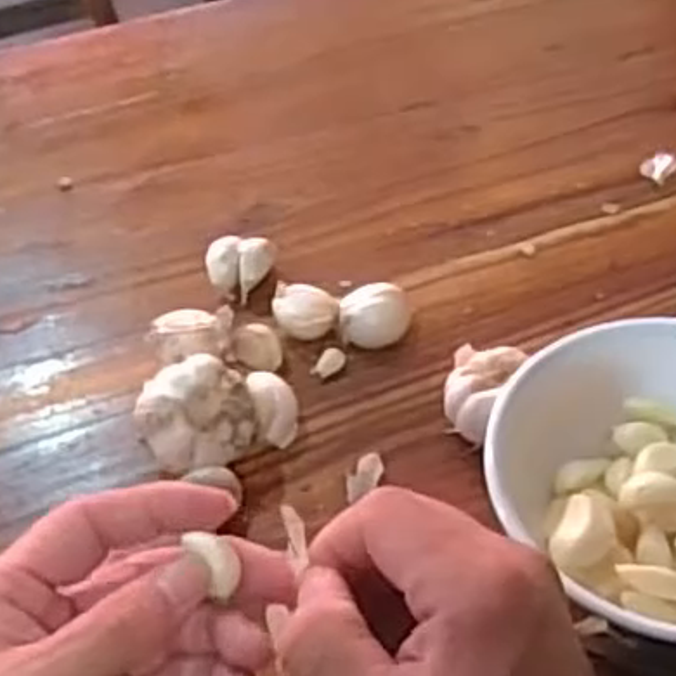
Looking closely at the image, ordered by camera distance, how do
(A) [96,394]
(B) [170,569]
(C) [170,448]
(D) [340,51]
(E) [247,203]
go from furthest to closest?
(D) [340,51] > (E) [247,203] > (A) [96,394] > (C) [170,448] > (B) [170,569]

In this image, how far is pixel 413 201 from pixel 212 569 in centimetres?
29.5

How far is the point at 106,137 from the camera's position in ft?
2.239

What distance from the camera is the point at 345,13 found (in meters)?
0.752

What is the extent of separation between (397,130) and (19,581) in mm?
375

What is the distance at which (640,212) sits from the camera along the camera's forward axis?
60.7 cm

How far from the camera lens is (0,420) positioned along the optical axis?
547 mm

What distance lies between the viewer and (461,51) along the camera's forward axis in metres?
0.712

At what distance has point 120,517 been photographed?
400 millimetres

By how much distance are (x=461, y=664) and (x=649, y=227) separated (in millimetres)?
326

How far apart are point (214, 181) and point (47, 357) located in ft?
0.484

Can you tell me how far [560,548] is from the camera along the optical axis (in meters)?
0.435

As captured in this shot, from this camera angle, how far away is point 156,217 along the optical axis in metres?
0.634

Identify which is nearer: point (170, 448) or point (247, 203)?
point (170, 448)

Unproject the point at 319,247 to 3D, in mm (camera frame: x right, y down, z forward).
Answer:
(-10, -48, 603)

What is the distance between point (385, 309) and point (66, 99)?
28.6 cm

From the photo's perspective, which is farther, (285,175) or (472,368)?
(285,175)

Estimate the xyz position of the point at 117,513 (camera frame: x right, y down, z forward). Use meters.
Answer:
(-0.077, 0.061, 0.400)

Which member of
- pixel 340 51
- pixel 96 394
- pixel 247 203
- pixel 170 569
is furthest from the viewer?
pixel 340 51

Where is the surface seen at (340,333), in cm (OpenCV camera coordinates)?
(0.1, -0.2, 55.5)

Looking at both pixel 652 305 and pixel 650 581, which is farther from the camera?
pixel 652 305

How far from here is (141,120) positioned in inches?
27.31

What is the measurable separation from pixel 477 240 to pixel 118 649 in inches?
12.35
